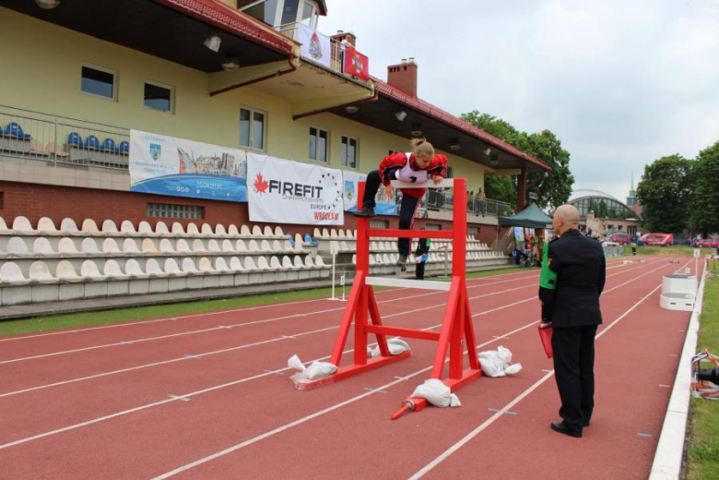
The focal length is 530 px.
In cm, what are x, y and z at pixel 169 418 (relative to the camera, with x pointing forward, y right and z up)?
(465, -168, -157)

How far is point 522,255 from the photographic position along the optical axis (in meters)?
33.3

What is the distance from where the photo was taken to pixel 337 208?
20.2 metres

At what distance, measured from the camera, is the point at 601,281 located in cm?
462

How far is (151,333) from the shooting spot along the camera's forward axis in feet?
28.2

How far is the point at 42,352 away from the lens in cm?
706

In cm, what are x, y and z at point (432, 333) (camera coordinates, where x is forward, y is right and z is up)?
(588, 82, -104)

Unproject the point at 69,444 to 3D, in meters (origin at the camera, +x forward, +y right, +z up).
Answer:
(4.04, -2.22, -1.56)

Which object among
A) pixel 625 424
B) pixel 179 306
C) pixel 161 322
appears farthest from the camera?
pixel 179 306

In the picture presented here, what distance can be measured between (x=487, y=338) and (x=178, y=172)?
9.57 metres

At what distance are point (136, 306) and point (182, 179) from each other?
452 centimetres

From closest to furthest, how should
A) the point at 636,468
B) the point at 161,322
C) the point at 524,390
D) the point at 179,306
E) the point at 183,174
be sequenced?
the point at 636,468 < the point at 524,390 < the point at 161,322 < the point at 179,306 < the point at 183,174

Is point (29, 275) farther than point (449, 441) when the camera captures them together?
Yes

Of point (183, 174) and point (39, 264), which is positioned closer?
point (39, 264)

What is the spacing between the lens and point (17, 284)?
1006cm

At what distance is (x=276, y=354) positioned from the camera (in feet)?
24.1

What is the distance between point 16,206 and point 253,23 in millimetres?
8483

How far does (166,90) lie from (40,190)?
18.7 ft

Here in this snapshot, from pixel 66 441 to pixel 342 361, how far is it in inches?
142

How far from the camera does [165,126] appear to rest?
1598 centimetres

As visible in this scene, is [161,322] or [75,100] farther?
[75,100]

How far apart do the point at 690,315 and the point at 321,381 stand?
10595mm

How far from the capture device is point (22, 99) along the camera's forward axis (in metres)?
12.7
